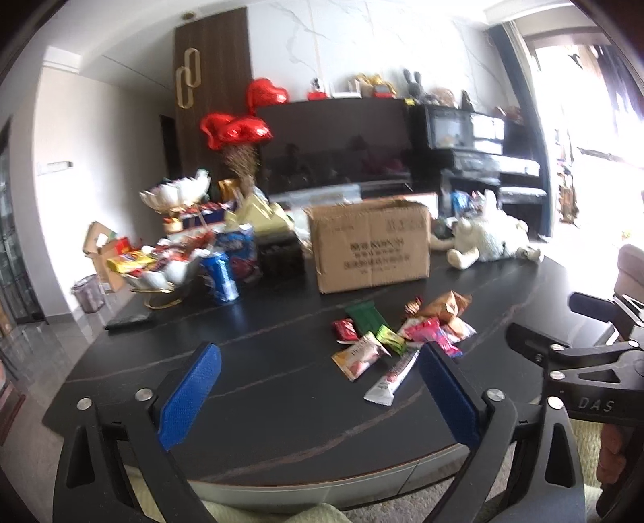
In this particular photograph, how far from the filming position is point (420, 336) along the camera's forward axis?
0.315 m

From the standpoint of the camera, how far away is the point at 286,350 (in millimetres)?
360

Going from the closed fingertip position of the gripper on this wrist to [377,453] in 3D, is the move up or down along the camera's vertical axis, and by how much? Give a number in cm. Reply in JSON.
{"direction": "down", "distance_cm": 14.5}

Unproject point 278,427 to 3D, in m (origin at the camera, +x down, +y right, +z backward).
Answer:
(0.174, -0.045, -0.237)

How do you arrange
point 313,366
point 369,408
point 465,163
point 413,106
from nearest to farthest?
point 369,408, point 313,366, point 465,163, point 413,106

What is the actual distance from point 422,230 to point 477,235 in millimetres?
204

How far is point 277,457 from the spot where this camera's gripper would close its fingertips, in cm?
17.7

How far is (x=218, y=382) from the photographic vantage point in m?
0.305

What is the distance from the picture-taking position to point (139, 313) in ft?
1.635

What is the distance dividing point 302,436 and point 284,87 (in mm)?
2091

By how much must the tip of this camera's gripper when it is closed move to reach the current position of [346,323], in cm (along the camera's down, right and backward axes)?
(4.1, 4.2, -24.3)

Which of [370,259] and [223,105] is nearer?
[370,259]

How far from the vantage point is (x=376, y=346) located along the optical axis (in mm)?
306

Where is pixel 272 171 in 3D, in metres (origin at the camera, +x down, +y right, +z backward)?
(-0.754, -0.345, -1.697)

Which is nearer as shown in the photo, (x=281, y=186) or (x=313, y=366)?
(x=313, y=366)

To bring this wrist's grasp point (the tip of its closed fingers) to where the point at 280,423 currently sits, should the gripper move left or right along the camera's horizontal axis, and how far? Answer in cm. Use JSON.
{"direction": "left", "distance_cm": 4.3}

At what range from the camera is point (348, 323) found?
372 mm

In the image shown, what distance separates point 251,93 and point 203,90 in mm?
445

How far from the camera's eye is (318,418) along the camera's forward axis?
24.6 cm

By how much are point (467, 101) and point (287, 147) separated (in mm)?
1606

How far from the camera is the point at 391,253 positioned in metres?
0.458

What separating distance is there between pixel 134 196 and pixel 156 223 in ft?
1.927

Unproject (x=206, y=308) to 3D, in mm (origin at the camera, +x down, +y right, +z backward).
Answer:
(76, -243, -493)

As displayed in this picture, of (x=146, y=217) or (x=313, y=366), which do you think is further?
(x=146, y=217)

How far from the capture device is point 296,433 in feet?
0.751

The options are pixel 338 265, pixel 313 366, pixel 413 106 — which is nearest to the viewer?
pixel 313 366

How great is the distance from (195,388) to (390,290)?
43.6 centimetres
